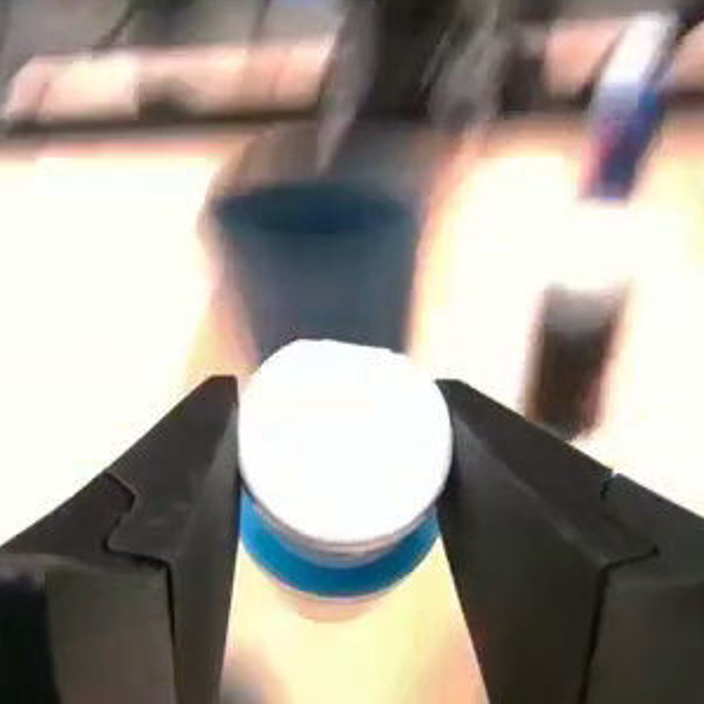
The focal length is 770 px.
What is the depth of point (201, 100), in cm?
69.4
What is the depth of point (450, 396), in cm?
9.7
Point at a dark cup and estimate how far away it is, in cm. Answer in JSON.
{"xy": [316, 213], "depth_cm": 31.2}
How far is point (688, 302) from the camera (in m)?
0.412
